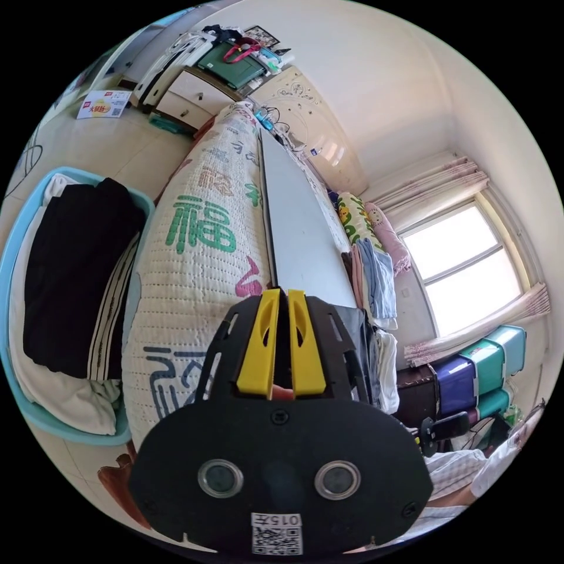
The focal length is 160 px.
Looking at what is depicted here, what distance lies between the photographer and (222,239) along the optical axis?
23.4 centimetres

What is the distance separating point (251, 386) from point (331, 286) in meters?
0.49

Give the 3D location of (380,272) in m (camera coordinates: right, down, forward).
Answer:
(0.514, -0.077, 0.783)

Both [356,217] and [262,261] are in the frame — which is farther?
[356,217]

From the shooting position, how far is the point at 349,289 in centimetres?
71.7

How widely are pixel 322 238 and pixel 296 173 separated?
592mm

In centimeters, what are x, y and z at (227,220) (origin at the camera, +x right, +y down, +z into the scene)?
(-9.8, -11.7, 26.3)

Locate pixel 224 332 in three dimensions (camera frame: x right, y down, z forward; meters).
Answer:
(-0.032, 0.024, 0.084)

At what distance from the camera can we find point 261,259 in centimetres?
29.6

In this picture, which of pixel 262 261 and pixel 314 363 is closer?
pixel 314 363

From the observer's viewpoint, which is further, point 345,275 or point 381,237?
point 381,237

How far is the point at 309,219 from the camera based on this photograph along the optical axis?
2.037ft

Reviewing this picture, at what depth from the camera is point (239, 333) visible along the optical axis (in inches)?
3.28

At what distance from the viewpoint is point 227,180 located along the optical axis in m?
0.32

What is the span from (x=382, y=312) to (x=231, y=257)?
0.80 metres

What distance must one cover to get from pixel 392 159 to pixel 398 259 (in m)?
1.98

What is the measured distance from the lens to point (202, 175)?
0.27m

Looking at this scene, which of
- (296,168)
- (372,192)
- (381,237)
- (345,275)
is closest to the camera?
(345,275)

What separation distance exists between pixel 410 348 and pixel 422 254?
144.2 cm

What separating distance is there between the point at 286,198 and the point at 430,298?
2496 mm

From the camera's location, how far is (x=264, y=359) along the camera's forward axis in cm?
7.2

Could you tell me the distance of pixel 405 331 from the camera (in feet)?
5.79

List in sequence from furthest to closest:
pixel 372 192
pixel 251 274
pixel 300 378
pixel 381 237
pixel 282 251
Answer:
1. pixel 372 192
2. pixel 381 237
3. pixel 282 251
4. pixel 251 274
5. pixel 300 378
